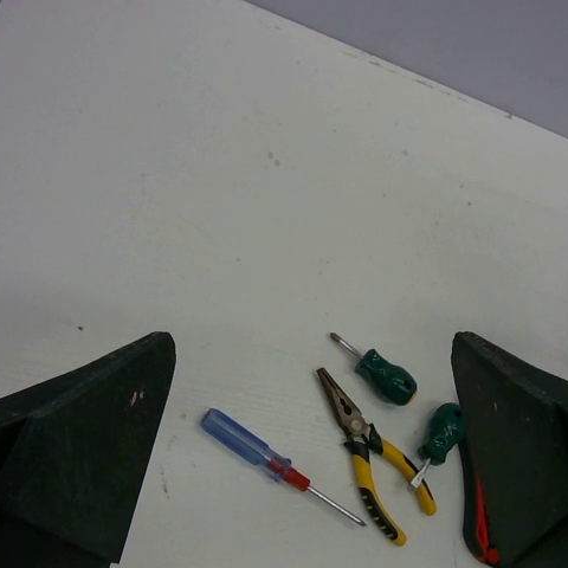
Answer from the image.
Which way along the left-right axis of the frame is the hand from the green screwdriver at <380, 373>? Left
Going by the photo, to move the green screwdriver at <380, 373> to where the blue screwdriver at <258, 446> is, would you go right or left? Left
Moving 0.1m along the pointing direction, do the gripper's fingertips undershoot the blue screwdriver at <258, 446>? Reply YES or NO. NO
